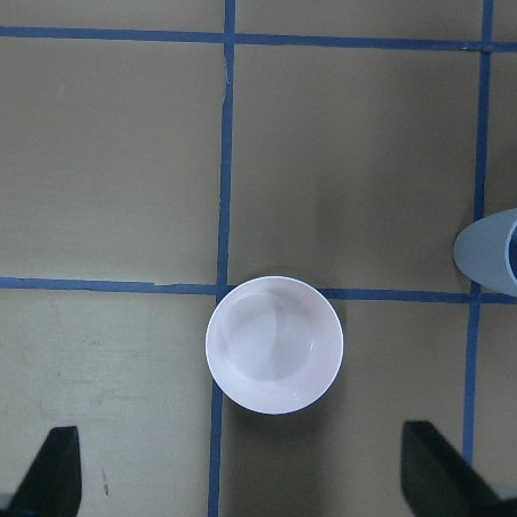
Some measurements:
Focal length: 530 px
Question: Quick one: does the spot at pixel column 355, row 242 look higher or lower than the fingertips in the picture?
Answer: Higher.

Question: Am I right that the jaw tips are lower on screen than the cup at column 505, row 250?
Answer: Yes.

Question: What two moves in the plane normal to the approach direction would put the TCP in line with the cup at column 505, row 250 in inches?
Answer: 8.6 inches to the right; 1.1 inches up.

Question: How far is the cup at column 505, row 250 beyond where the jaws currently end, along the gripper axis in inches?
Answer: About 9.5 inches.

